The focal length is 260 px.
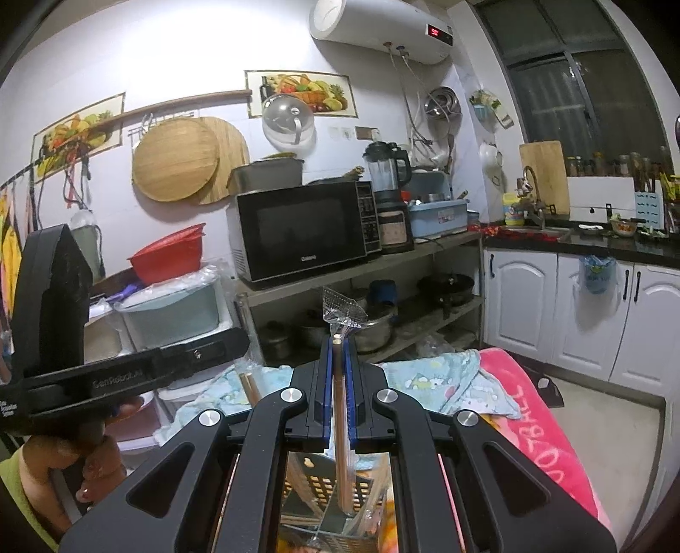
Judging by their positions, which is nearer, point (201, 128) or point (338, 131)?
point (201, 128)

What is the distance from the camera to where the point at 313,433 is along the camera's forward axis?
0.215 feet

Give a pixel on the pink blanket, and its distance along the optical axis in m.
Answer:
(540, 421), 0.311 m

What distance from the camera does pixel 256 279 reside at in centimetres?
72.7

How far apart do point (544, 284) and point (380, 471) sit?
3.941 ft

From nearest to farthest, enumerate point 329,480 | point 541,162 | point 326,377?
1. point 326,377
2. point 329,480
3. point 541,162

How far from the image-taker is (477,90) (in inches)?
50.00

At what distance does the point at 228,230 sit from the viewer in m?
0.995

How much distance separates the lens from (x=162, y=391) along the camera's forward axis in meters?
0.672

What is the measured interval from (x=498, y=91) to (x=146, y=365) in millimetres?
2116

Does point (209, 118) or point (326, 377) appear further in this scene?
point (209, 118)

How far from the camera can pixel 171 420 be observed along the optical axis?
2.314ft

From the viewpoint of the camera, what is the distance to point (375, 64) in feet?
3.926

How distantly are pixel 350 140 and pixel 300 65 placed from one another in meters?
0.515

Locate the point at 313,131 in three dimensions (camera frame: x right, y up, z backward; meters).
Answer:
(-0.118, 0.710, -1.109)

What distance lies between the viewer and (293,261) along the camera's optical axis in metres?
0.768

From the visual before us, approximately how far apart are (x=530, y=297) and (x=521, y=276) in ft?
0.370

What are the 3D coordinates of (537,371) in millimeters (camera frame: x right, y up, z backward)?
(1074, -496, -1033)
